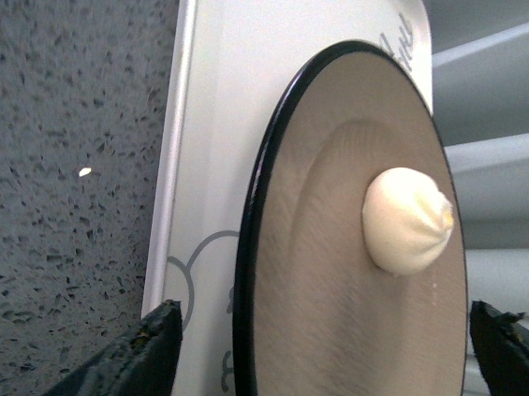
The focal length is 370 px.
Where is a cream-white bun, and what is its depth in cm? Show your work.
Location: (407, 214)
Endpoints: (407, 168), (407, 274)
Apparent size = 274 - 168 = 106 px
Actual size ~ 5.5 cm
Depth = focal length * actual size / apparent size = 370 * 5.5 / 106 = 19.2 cm
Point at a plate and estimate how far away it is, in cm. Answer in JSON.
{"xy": [349, 350], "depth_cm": 18.3}
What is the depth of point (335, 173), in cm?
17.7
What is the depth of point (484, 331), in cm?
9.4
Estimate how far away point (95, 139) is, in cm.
12.0
